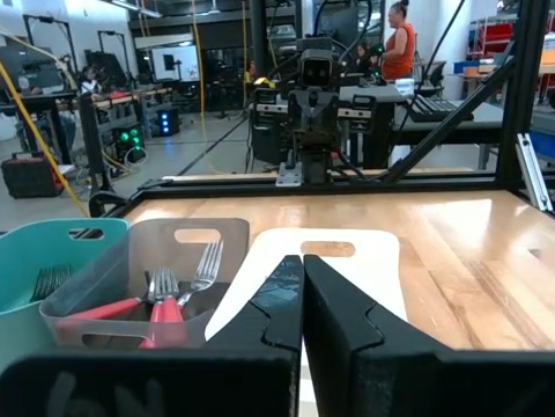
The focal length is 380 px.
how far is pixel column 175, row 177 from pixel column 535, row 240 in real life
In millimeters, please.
691 millimeters

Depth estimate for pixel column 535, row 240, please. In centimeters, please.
52.5 centimeters

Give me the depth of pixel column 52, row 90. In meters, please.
3.974 meters

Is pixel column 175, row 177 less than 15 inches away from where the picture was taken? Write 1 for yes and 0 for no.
0

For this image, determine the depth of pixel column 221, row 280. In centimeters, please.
43.0 centimeters

